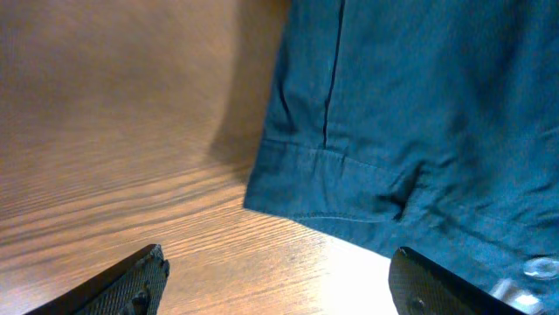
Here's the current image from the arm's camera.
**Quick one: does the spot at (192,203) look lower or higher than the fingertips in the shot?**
The spot at (192,203) is higher in the shot.

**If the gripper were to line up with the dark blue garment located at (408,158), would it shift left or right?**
Hmm, right.

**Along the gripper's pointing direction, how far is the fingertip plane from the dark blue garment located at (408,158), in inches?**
About 3.9 inches, forward only.

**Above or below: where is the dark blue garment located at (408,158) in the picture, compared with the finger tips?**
In the picture, the dark blue garment located at (408,158) is above the finger tips.

